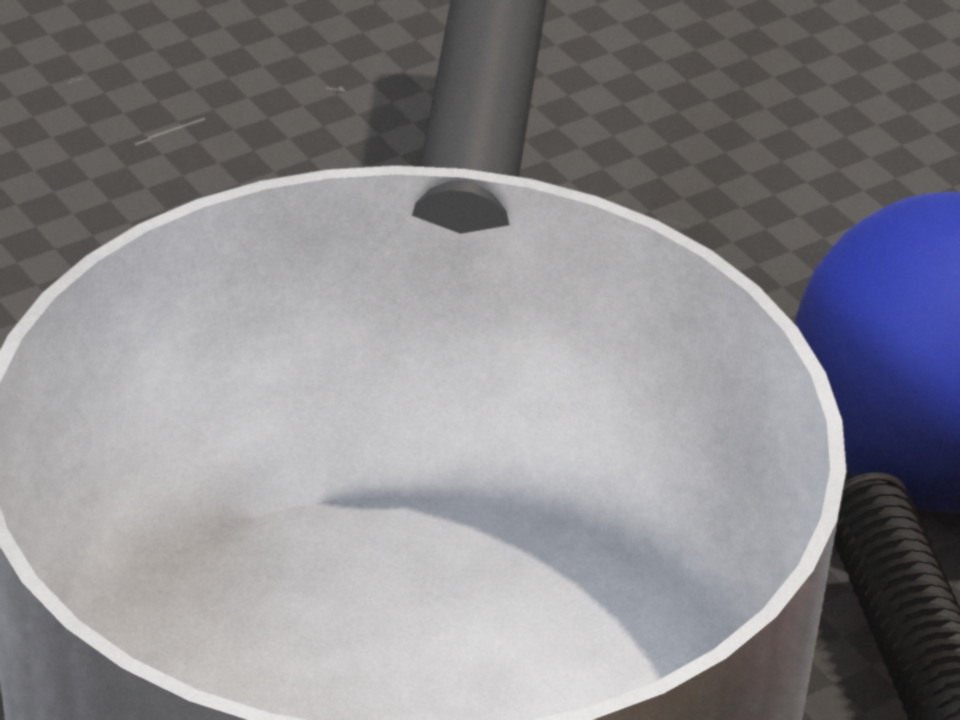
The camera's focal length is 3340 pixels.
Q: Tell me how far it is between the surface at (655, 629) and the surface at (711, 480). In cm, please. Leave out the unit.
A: 3.9
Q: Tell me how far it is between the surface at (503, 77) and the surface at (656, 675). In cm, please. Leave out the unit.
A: 13.6
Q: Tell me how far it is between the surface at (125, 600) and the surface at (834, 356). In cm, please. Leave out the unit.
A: 16.7
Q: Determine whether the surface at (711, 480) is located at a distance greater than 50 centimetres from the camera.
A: Yes.
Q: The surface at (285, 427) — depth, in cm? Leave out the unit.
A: 75.3
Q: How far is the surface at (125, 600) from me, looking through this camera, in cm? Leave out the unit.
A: 74.4
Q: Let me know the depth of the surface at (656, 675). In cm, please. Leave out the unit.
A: 73.1
